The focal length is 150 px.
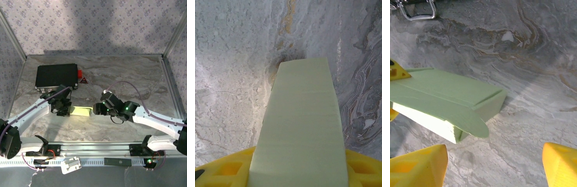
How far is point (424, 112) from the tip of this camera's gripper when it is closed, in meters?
0.07

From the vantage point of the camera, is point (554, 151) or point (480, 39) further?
point (480, 39)

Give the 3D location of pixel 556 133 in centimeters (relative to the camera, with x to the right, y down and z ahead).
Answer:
(10.0, 5.4, 20.0)

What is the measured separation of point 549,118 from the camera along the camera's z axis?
0.677 feet

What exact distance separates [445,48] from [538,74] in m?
0.20

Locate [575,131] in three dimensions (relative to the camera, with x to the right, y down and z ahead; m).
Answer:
(0.120, 0.050, 0.190)

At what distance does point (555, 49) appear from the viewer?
0.701 feet

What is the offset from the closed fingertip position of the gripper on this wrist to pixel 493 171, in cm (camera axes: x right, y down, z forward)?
(0.9, 8.7, 14.2)

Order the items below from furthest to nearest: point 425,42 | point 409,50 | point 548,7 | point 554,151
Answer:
point 409,50
point 425,42
point 548,7
point 554,151

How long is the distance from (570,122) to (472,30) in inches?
9.01

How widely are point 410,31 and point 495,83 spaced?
267 millimetres

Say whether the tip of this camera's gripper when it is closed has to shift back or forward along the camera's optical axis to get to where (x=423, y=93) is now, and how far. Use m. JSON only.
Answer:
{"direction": "forward", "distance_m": 0.072}

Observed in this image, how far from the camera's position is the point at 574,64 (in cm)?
19.9

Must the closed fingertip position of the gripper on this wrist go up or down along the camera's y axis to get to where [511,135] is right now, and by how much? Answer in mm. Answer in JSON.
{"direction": "down", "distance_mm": 29}

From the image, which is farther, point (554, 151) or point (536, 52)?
point (536, 52)

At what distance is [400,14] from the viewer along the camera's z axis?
403 mm

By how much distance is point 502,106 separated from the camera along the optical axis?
242mm

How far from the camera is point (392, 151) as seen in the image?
13.95 inches

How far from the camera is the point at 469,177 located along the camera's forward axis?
254 mm

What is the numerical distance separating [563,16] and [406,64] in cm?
33.8

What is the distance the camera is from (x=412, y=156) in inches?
3.03

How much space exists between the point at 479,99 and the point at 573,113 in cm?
12.8

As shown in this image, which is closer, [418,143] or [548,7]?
[548,7]

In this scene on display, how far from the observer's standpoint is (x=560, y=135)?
0.648 ft

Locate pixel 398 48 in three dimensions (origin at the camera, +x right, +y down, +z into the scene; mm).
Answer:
(-211, -112, 390)

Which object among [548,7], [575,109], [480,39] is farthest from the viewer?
[480,39]

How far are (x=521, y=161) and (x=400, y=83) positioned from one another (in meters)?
0.20
